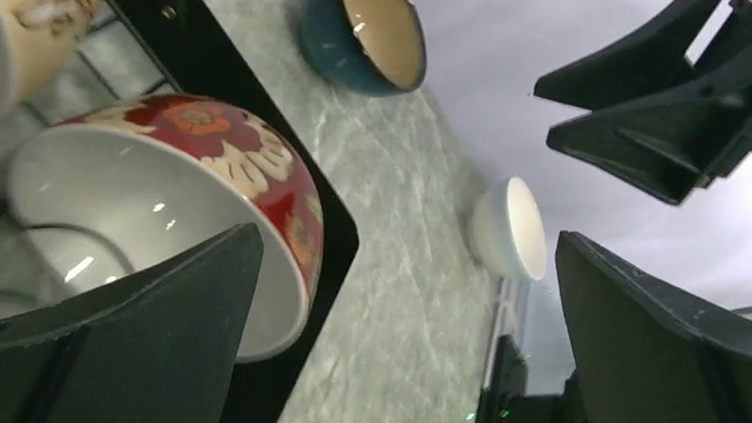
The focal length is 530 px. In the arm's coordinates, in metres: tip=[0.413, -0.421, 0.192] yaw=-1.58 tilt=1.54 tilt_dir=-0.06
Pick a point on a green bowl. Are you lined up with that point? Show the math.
Green bowl: pixel (366, 4)
Where the gripper would land if it went straight down: (71, 340)
Gap right in the picture: about 0.100 m
Gap up in the picture: about 0.314 m
Picture right, in the arm's axes = (cos(yaw), sin(yaw)) = (cos(-1.58), sin(-1.58)) = (-0.009, -1.000)
Picture up, in the arm's axes = (-sin(yaw), cos(yaw)) = (1.000, -0.009)
Move = gap right * picture right + gap up * picture up = 0.100 * (-0.009, -1.000) + 0.314 * (1.000, -0.009) = (0.313, -0.103) m
Goal = tip + move = (0.413, -0.421) + (0.313, -0.103) = (0.726, -0.524) m
Distance to move = sqrt(0.313^2 + (-0.103)^2) = 0.330 m
Lined up (within 0.02 m)? 0.330 >= 0.02, so no
